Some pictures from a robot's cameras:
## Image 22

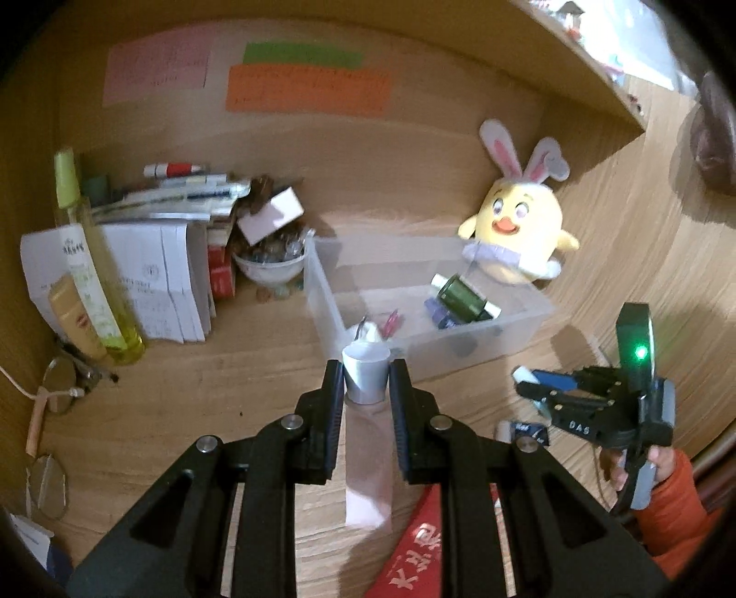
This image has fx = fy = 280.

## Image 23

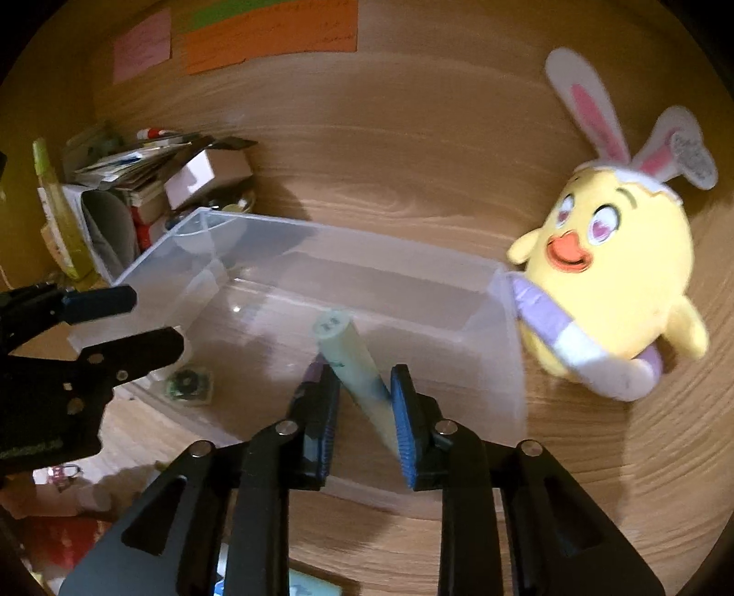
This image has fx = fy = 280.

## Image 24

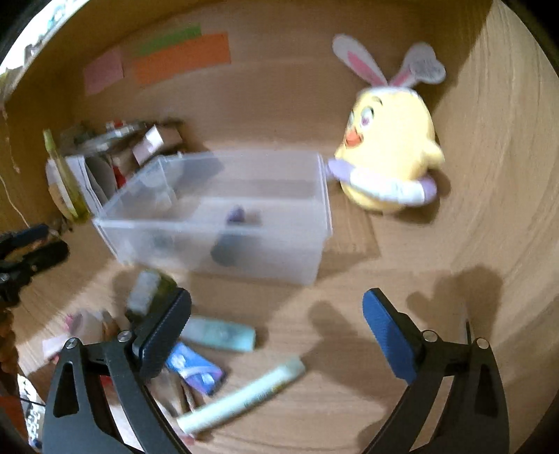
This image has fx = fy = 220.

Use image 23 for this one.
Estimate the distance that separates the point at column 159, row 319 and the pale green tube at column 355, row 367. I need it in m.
0.185 m
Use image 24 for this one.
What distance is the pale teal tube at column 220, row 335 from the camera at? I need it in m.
0.161 m
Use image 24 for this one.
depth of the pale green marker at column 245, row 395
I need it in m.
0.120 m
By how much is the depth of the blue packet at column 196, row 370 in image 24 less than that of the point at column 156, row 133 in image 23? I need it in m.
0.103 m
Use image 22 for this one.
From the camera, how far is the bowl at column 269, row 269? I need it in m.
0.302 m
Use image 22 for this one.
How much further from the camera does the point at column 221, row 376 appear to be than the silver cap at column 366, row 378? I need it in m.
0.118 m
